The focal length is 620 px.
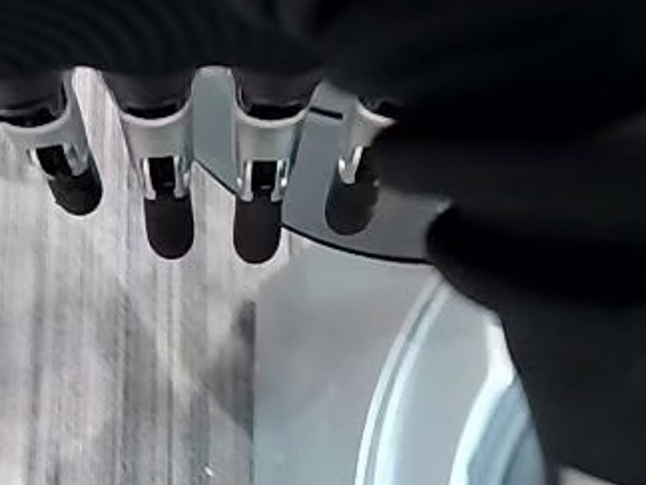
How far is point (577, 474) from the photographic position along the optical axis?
0.076 meters

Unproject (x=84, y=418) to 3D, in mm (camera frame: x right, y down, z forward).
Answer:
(-205, 151, 497)

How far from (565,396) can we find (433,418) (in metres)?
0.317

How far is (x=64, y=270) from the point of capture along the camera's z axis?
0.528 metres

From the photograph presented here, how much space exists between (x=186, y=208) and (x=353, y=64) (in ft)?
0.377

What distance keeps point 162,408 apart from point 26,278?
0.167m

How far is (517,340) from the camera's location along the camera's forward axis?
0.076 metres

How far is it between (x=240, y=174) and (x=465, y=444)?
26.1 centimetres

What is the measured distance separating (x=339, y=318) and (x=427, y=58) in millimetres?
409

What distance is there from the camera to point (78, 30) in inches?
3.07

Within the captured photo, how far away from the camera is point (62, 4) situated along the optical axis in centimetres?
7.3

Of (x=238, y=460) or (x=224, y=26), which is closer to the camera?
(x=224, y=26)

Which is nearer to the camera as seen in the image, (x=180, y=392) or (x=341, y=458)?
(x=341, y=458)

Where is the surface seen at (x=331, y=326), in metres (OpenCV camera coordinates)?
(0.006, 0.064, 0.467)

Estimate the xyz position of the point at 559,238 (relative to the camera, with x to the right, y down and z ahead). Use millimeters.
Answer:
(23, 0, 66)

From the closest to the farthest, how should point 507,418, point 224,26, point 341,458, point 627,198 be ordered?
point 627,198
point 224,26
point 507,418
point 341,458

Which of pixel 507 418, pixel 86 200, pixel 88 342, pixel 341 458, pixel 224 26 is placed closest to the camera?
pixel 224 26

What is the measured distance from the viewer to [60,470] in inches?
18.66

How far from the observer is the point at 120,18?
2.96 inches

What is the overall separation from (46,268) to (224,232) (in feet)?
0.582

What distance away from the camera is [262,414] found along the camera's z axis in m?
0.530

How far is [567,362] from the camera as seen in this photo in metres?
0.069

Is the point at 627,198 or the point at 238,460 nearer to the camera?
the point at 627,198
